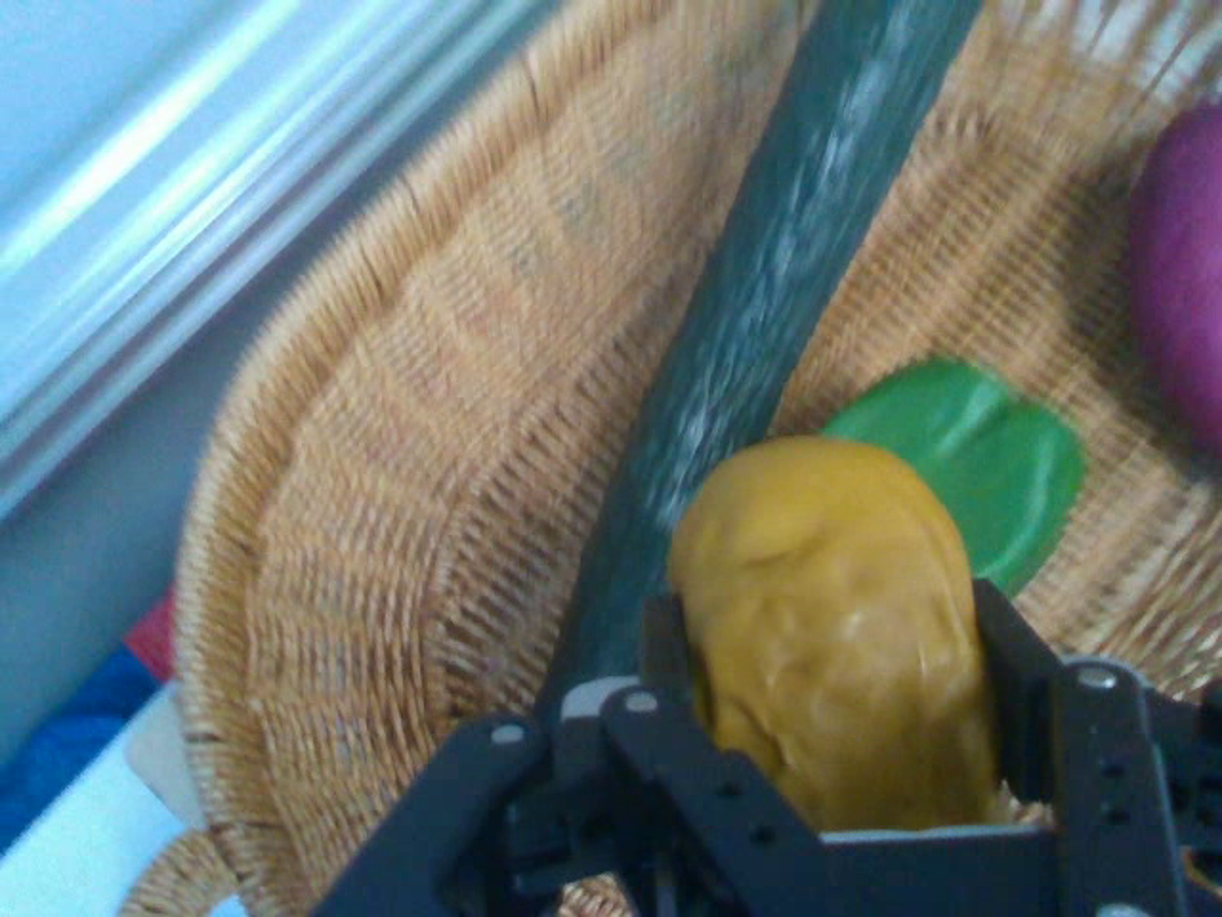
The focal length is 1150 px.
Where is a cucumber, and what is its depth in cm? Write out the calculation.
Pixel: (871, 58)
Endpoints: (684, 321), (790, 374)
Size in pixels = sqrt((790 - 684)^2 + (374 - 321)^2) = 119 px
Actual size: about 3.1 cm
Depth = focal length * actual size / size in pixels = 1150 * 3.1 / 119 = 30.0 cm
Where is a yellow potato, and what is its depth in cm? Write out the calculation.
Pixel: (821, 574)
Endpoints: (697, 660), (972, 615)
Size in pixels = sqrt((972 - 697)^2 + (660 - 615)^2) = 279 px
Actual size: about 3.8 cm
Depth = focal length * actual size / size in pixels = 1150 * 3.8 / 279 = 15.7 cm
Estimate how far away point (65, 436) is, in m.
0.459
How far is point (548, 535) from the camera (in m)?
0.341
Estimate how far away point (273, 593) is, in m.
0.302
